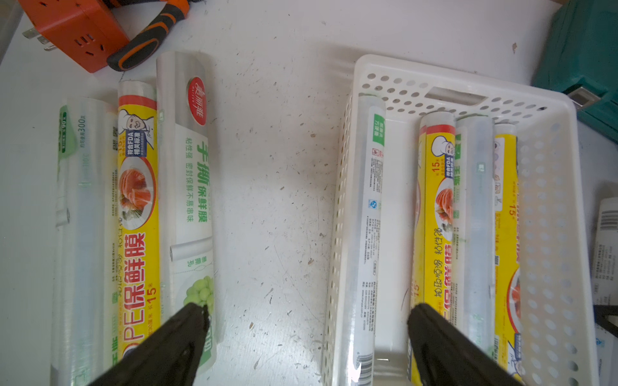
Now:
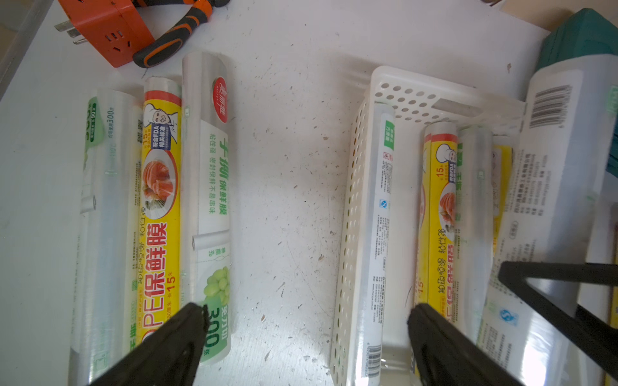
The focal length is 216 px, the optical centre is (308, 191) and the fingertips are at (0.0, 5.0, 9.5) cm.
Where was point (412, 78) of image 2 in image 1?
[401, 67]
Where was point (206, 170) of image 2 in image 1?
[183, 176]
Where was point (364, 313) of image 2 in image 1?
[354, 321]
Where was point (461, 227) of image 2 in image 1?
[460, 225]
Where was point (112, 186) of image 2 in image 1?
[86, 197]
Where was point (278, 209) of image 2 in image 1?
[264, 212]
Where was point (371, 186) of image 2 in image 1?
[359, 186]
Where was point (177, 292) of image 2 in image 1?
[158, 304]
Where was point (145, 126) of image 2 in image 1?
[120, 133]
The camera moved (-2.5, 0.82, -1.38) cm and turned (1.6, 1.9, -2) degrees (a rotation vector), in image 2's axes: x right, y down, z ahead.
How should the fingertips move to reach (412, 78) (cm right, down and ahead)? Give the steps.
Same point in image 1: (401, 67)
Lens distortion: small
Corrected for the turn = (401, 67) rotated by (-1.6, -1.9, 2) degrees = (395, 80)
Shift in x = 395 - 412 = -17 px
Pixels from centre = 395 - 308 = 87 px
Depth = (focal length × move right - pixels from centre × move ahead) / shift = (216 × (-2.5) - 87 × (-1.38)) / (-17) = (-540 - (-120.06)) / (-17) = -419.94 / (-17) = 24.7 cm
Right of the camera ≈ 12.0 cm
Down from the camera ≈ -12.1 cm
From the fingertips = (right, down, depth) - fingertips = (12.0, -12.1, 24.7) - (0.0, 5.0, 9.5) = (12.0, -17.1, 15.2) cm
If I closed now, would that point be between the fingertips? no
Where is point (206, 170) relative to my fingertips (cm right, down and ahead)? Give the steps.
Same point in image 1: (183, 176)
Lens distortion: small
Corrected for the turn = (183, 176) rotated by (-1.6, -1.9, 2) degrees = (174, 177)
Shift in x = 174 - 206 = -32 px
Pixels from centre = 174 - 308 = -134 px
Depth = (focal length × move right - pixels from centre × move ahead) / shift = (216 × (-2.5) - (-134) × (-1.38)) / (-32) = (-540 - 184.92) / (-32) = -724.92 / (-32) = 22.7 cm
Right of the camera ≈ -10.6 cm
Down from the camera ≈ -2.1 cm
From the fingertips = (right, down, depth) - fingertips = (-10.6, -2.1, 22.7) - (0.0, 5.0, 9.5) = (-10.6, -7.1, 13.2) cm
If I closed now, would that point be between the fingertips? no
